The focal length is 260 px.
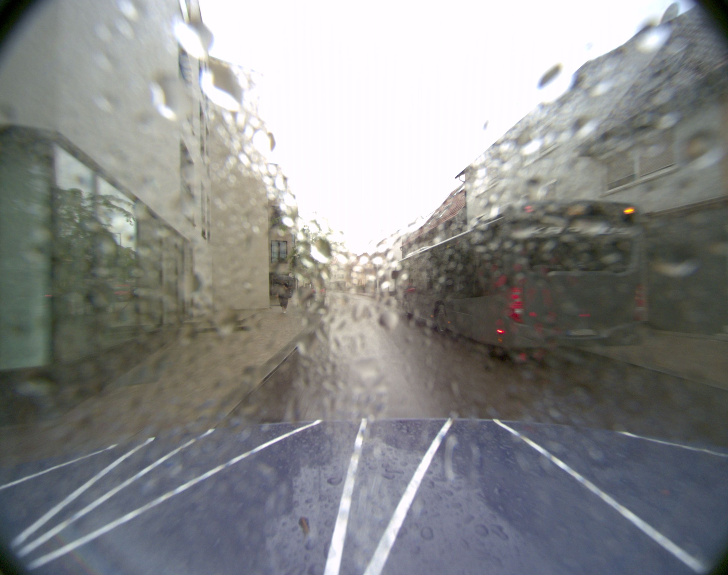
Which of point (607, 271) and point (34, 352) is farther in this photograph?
point (607, 271)

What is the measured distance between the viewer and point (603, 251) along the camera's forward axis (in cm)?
449

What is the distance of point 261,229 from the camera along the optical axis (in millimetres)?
14643

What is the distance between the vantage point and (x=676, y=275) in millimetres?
6737

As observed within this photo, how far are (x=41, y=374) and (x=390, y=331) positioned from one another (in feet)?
25.5

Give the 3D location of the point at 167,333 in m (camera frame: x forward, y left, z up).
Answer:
(7.26, 5.61, -1.23)

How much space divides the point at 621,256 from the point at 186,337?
1063cm

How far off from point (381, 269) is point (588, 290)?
3691 centimetres

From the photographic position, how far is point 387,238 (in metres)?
38.4

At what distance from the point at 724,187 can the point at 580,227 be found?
506 cm

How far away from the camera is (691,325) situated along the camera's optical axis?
6479mm

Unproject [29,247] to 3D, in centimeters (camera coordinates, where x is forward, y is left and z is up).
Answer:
(309, 406, 52)

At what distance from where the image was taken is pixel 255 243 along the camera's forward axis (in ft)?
47.6

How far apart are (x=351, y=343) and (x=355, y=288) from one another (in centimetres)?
6072

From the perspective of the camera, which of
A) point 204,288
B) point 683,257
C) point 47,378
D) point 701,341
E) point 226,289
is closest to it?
point 47,378

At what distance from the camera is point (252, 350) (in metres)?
6.57

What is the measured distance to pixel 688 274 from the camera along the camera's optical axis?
21.3 feet

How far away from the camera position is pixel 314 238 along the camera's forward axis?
17.5 m

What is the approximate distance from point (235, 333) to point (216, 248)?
25.1ft

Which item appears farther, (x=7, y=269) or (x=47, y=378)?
(x=47, y=378)

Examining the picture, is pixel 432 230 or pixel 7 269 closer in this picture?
pixel 7 269

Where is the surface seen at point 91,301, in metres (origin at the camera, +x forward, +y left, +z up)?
(3.60, 3.86, -0.15)

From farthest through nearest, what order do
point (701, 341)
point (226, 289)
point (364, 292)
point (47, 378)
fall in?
point (364, 292)
point (226, 289)
point (701, 341)
point (47, 378)
